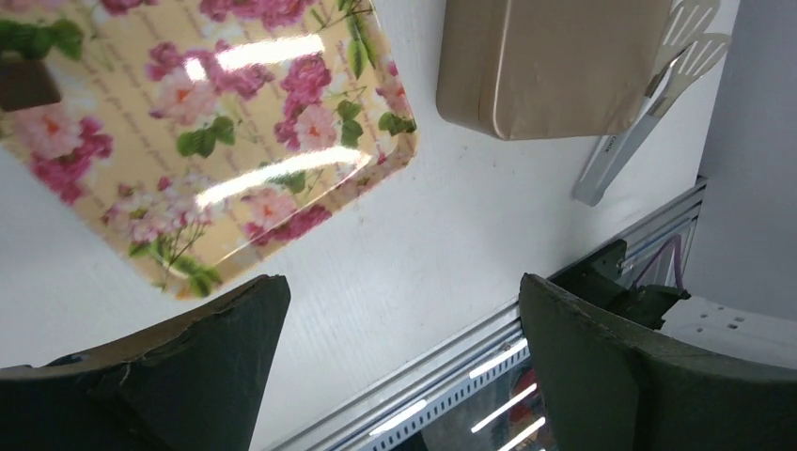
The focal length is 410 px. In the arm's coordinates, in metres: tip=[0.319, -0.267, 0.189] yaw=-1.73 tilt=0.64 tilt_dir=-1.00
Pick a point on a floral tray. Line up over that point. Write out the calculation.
Floral tray: pixel (227, 124)
Going straight down, the gripper lands at: (283, 160)
Offset right in the image ≈ -0.031 m
Offset up in the image ≈ 0.028 m
Image right, in the arm's axes = (cos(yaw), sin(yaw)) = (cos(-1.73), sin(-1.73)) = (-0.159, -0.987)
Image up, in the arm's axes = (-sin(yaw), cos(yaw)) = (0.987, -0.159)
Move = offset right × image right + offset up × image up = -0.031 × (-0.159, -0.987) + 0.028 × (0.987, -0.159) = (0.033, 0.026) m
New position = tip + move = (0.319, -0.267) + (0.033, 0.026) = (0.352, -0.241) m
Length of the move = √(0.033² + 0.026²) = 0.042 m
Already lined up (within 0.02 m)? 0.042 ≥ 0.02, so no
